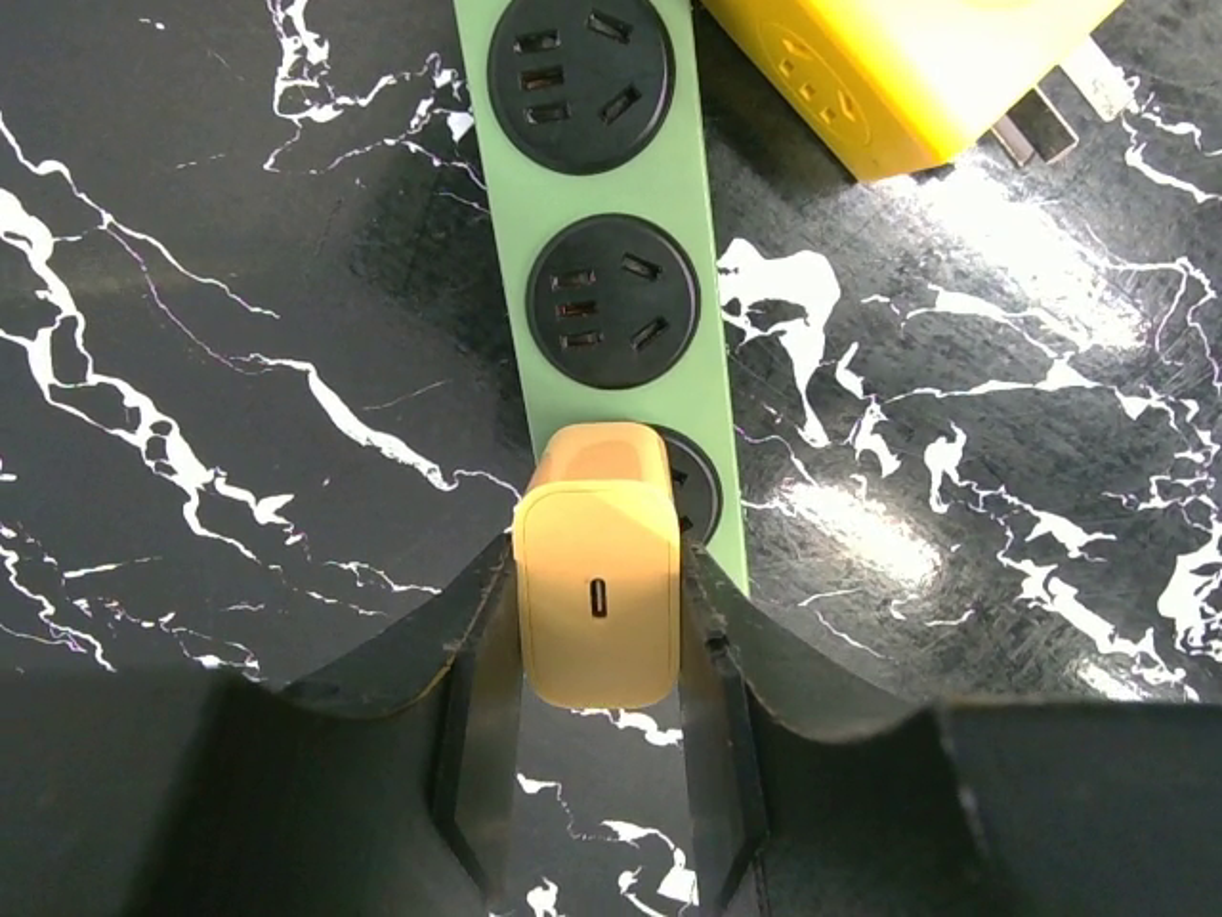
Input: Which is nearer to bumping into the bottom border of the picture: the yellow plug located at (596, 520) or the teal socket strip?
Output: The yellow plug
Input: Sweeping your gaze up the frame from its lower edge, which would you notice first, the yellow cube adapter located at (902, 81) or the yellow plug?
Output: The yellow plug
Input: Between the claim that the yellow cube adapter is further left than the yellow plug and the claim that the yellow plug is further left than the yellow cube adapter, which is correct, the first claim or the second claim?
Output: The second claim
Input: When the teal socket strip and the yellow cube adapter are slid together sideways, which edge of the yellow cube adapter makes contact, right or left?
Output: Left
